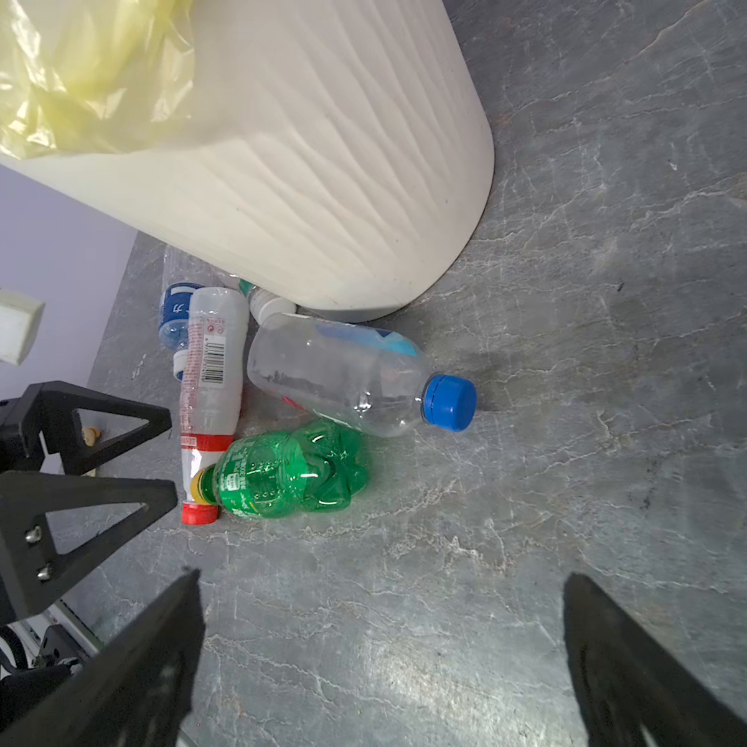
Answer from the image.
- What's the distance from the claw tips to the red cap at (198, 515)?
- 33.5 centimeters.
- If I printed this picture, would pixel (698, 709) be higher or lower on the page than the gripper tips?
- Lower.
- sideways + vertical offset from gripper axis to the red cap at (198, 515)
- 16.1 centimeters left, 19.8 centimeters down.
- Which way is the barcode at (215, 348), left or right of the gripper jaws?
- Left.
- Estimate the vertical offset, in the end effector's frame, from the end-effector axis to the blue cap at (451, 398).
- 3.9 centimeters down.
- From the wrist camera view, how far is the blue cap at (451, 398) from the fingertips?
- 15.6 centimeters.
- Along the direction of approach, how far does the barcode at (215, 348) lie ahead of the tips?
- 29.2 centimeters.
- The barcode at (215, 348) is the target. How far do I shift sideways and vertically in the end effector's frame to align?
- 15.0 centimeters left, 7.9 centimeters down.
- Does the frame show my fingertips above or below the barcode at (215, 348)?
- Below.
